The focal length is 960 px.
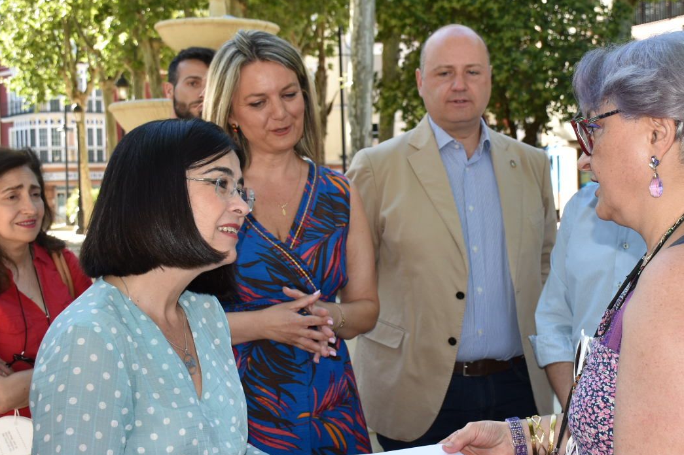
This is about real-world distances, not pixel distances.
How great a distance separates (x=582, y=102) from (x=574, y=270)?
1.78 meters

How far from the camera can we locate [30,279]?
4.40 m

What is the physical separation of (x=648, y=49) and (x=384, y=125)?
21.4 meters

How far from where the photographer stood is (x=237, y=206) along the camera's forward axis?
8.83ft

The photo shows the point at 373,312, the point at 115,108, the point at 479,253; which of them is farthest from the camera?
the point at 115,108

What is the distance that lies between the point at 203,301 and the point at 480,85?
2.19m

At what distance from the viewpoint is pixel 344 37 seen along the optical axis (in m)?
48.1

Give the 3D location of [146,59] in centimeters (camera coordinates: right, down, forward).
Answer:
(-566, -489, 2802)

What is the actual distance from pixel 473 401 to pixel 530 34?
17.9 metres

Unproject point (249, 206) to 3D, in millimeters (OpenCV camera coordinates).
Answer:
(-265, -62, 2767)

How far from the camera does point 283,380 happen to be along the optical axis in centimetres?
331

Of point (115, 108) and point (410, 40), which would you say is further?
point (410, 40)

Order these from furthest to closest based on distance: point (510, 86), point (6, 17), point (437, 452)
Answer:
point (6, 17) → point (510, 86) → point (437, 452)

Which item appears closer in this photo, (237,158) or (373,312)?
(237,158)

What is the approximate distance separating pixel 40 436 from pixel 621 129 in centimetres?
152

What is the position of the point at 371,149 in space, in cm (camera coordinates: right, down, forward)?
(14, -37, 457)

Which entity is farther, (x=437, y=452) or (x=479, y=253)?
(x=479, y=253)

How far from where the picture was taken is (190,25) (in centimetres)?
775

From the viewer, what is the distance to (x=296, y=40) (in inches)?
1103

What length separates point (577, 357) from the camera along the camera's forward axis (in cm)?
235

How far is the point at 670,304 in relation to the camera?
69.2 inches

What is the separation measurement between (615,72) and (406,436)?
253 centimetres

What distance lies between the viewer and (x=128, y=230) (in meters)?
2.56
